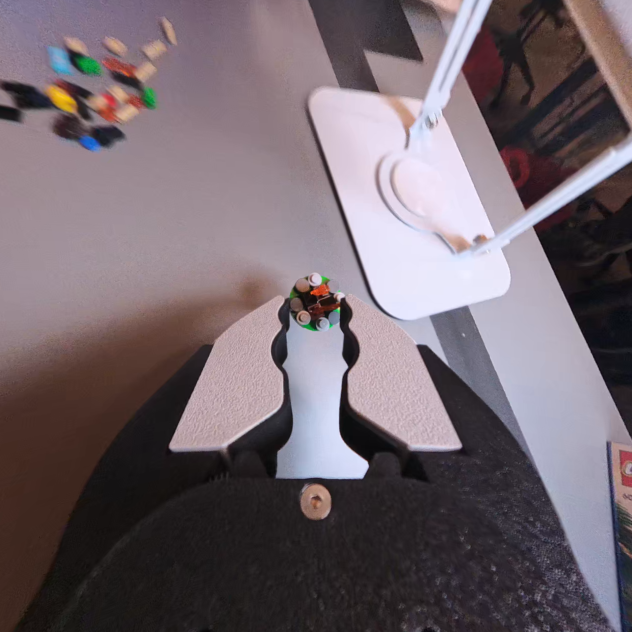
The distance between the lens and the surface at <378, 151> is 9.8 inches.
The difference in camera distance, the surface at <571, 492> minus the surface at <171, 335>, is 2.7 inches.
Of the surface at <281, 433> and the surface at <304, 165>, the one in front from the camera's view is the surface at <281, 433>.
